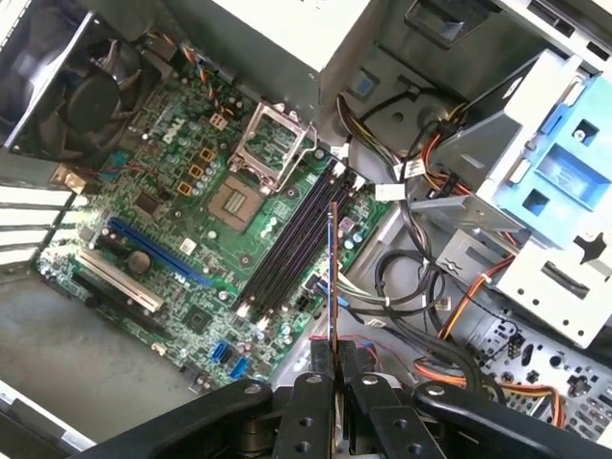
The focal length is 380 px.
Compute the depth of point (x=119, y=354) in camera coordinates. The camera is 32.7 cm from point (x=119, y=354).
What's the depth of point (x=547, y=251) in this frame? Close to 20.4 cm.
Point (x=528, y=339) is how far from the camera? It's about 31.2 cm away.
